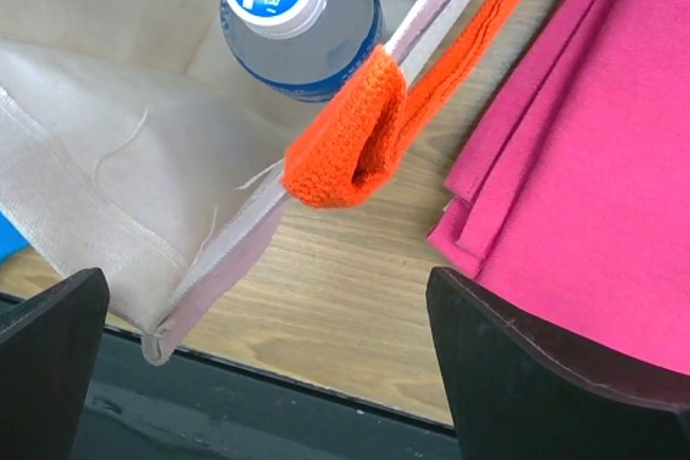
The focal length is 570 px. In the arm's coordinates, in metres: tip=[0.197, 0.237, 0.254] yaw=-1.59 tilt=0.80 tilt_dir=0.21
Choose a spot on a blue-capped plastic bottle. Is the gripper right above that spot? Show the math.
Blue-capped plastic bottle: pixel (301, 12)
Where the gripper would land: (359, 204)
Offset right in the image ≈ 0.005 m, ignoring height (the point only appears left of the landing spot because of the viewpoint)
Offset up in the image ≈ 0.077 m
Image right, in the arm's axes = (cos(yaw), sin(yaw)) = (cos(-1.59), sin(-1.59)) = (-0.019, -1.000)
Image up, in the arm's axes = (-sin(yaw), cos(yaw)) = (1.000, -0.019)
Move = offset right · image right + offset up · image up = 0.005 · (-0.019, -1.000) + 0.077 · (1.000, -0.019) = (0.077, -0.006) m
New position = tip + move = (0.197, 0.237) + (0.077, -0.006) = (0.274, 0.231) m
Length of the move = √(0.077² + (-0.006)²) = 0.077 m
Lined up (within 0.02 m)? 0.077 ≥ 0.02, so no
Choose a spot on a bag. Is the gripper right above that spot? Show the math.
Bag: pixel (71, 72)
Where the gripper would land: (359, 204)
Offset right in the image ≈ -0.082 m
Offset up in the image ≈ 0.064 m
Image right, in the arm's axes = (cos(yaw), sin(yaw)) = (cos(-1.59), sin(-1.59)) = (-0.019, -1.000)
Image up, in the arm's axes = (-sin(yaw), cos(yaw)) = (1.000, -0.019)
Move = offset right · image right + offset up · image up = -0.082 · (-0.019, -1.000) + 0.064 · (1.000, -0.019) = (0.066, 0.081) m
New position = tip + move = (0.197, 0.237) + (0.066, 0.081) = (0.263, 0.318) m
Length of the move = √(0.066² + 0.081²) = 0.104 m
Lined up (within 0.02 m)? 0.104 ≥ 0.02, so no
